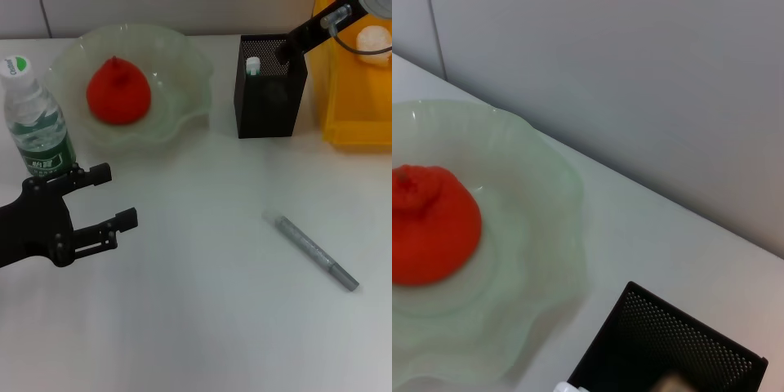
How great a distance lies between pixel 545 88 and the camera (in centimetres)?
41.6

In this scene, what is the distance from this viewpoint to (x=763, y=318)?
0.356 metres

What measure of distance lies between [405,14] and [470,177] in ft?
0.585

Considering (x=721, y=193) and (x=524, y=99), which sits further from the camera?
(x=524, y=99)

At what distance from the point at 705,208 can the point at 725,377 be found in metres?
0.172

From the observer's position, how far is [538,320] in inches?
13.50

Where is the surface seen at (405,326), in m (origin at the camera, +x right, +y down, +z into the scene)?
(-0.123, 0.088, 0.331)

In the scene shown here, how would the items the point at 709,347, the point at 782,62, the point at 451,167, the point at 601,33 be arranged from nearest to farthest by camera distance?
1. the point at 709,347
2. the point at 782,62
3. the point at 601,33
4. the point at 451,167

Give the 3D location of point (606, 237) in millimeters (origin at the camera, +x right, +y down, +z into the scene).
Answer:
(14, 32, 386)

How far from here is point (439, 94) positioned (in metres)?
0.468

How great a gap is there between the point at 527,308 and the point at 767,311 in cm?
17.0

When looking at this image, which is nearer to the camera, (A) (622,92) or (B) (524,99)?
(A) (622,92)

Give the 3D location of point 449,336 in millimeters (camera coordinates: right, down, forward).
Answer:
(-93, 94, 331)

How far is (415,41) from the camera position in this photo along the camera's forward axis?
0.476 metres

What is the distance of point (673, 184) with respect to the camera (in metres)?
0.409

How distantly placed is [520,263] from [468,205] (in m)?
0.057

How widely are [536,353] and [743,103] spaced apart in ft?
0.692

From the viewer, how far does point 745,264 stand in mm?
380

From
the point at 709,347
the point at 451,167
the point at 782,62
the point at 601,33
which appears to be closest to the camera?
the point at 709,347

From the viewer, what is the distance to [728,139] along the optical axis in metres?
0.345

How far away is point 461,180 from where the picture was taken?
1.290ft

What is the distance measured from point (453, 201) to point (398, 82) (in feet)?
0.653

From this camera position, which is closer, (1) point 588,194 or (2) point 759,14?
(2) point 759,14
